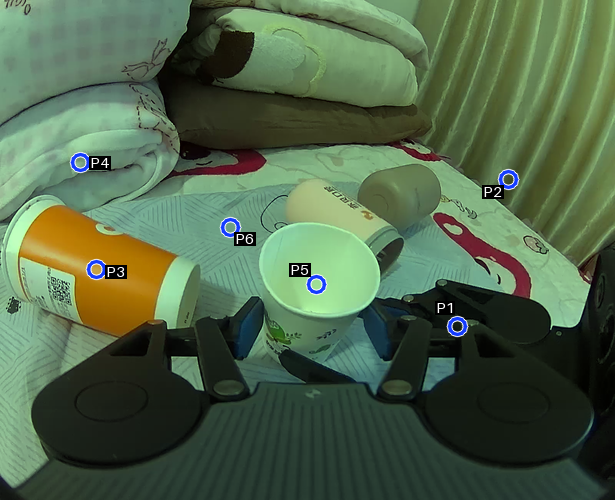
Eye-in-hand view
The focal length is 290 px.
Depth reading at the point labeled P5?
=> 165 millimeters.
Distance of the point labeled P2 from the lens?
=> 786 millimeters.
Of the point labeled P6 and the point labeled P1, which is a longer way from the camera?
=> The point labeled P6.
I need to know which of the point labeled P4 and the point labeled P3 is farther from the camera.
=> The point labeled P4.
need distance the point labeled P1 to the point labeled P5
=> 85 millimeters.
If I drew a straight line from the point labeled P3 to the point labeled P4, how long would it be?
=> 176 millimeters.
